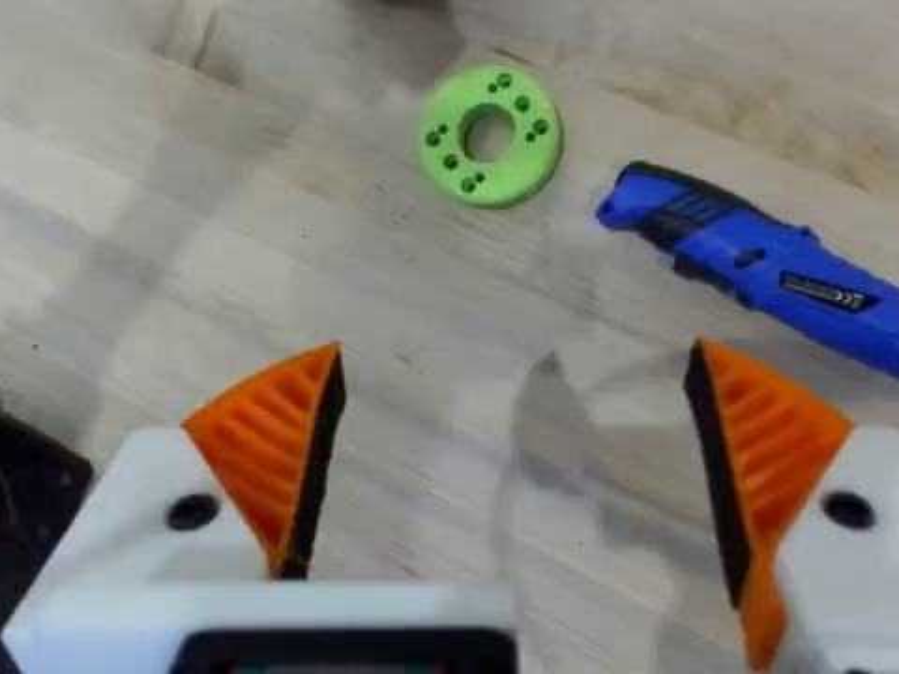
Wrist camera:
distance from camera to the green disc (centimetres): 42.8
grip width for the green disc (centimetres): 9.0
